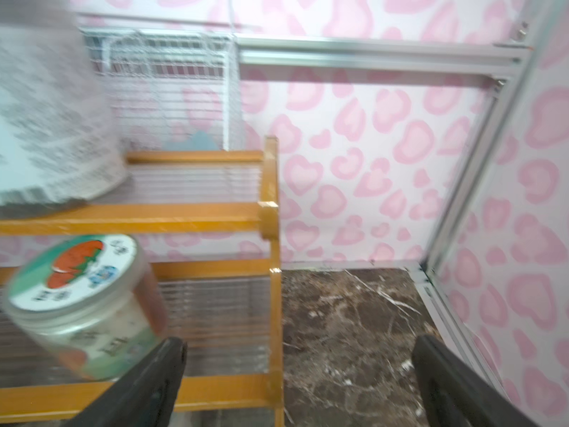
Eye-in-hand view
A string stretched from the tomato-lidded jar located at (82, 299) to the spot at (43, 119) would measure 4 in.
Of the spot at (287, 110) and the tomato-lidded jar located at (82, 299), the shallower in depth is the tomato-lidded jar located at (82, 299).
The segment joining the spot at (282, 159) and the spot at (101, 209) has a length of 12 in.
The distance between the lens and the spot at (101, 209) is 6 in.
The distance from the spot at (287, 110) to the spot at (322, 69) is 3 in.
